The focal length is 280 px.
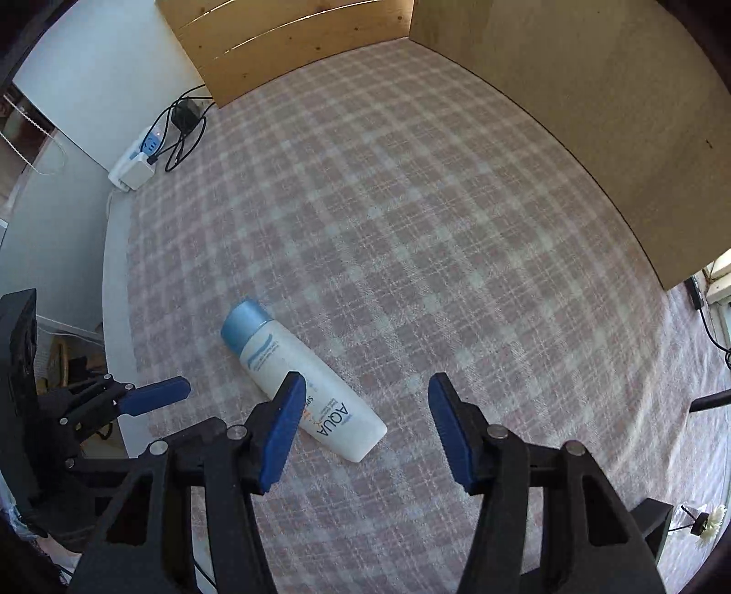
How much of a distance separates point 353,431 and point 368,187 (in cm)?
20.1

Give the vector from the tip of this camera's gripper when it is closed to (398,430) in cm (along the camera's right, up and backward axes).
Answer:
(2.1, -5.2, -5.6)

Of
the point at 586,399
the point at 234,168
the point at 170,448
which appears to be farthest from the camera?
the point at 234,168

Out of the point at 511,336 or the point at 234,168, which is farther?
the point at 234,168

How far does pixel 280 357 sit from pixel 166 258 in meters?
0.21

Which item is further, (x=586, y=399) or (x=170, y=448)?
(x=586, y=399)

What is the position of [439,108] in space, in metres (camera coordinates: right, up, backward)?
(0.084, 0.226, -0.259)

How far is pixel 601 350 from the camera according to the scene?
0.17 metres

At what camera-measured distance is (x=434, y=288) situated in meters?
0.21

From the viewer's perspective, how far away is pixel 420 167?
9.40 inches

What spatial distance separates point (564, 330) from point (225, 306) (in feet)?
0.94

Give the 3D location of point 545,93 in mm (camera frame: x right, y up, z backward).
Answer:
(204, 241, -203)

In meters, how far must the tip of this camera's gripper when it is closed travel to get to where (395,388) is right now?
0.07

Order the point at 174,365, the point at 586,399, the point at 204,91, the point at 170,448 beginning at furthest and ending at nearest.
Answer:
the point at 204,91 > the point at 174,365 > the point at 586,399 > the point at 170,448

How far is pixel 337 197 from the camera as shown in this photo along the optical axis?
242 mm

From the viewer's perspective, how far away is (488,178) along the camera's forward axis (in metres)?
0.23

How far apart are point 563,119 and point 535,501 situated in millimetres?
373

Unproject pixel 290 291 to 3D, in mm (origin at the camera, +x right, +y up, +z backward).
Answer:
(-62, 11, -225)

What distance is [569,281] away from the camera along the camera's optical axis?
19.1 cm

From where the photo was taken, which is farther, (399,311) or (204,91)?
(204,91)

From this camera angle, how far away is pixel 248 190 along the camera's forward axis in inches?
10.39

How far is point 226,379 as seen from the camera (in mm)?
214

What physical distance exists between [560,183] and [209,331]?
14.46 inches

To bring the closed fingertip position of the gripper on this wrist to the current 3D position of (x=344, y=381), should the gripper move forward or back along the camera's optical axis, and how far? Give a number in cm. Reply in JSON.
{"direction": "forward", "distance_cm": 7.1}

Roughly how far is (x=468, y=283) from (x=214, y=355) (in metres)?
0.22

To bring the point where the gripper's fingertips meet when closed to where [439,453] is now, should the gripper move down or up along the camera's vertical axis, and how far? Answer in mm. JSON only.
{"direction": "down", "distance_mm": 68}

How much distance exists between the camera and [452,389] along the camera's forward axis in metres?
0.10
